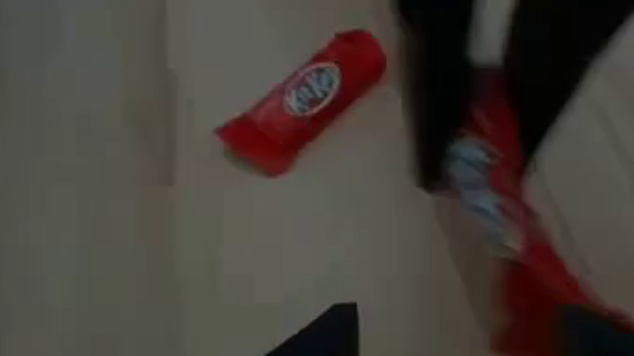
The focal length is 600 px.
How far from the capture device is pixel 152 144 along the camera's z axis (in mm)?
301

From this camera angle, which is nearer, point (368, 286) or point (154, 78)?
point (368, 286)

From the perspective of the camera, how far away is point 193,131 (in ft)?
0.992

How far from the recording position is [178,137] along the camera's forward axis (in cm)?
30.1

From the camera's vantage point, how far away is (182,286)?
0.824 feet

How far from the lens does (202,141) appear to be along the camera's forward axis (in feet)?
0.976

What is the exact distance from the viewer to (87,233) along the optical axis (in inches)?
10.82

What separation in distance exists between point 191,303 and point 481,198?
0.143 metres

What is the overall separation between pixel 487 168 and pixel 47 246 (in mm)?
205

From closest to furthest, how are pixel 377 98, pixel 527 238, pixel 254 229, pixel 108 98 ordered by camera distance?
pixel 527 238, pixel 254 229, pixel 377 98, pixel 108 98

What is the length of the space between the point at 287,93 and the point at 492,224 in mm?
169

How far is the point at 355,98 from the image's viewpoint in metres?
0.297

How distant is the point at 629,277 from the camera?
0.724ft

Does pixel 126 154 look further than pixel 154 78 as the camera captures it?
No

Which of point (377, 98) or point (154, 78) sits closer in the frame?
point (377, 98)

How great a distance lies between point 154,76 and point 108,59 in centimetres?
3.1

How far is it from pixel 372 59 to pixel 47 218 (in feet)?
0.540

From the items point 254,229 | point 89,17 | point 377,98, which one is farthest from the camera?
point 89,17

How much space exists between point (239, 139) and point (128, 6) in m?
0.136

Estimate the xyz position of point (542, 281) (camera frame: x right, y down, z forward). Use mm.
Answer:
(50, 23, 127)

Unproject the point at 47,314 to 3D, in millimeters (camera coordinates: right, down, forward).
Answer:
(-106, 55, 253)

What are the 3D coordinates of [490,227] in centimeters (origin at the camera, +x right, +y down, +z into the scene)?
(4.2, 1.2, 14.0)

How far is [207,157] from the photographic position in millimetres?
291
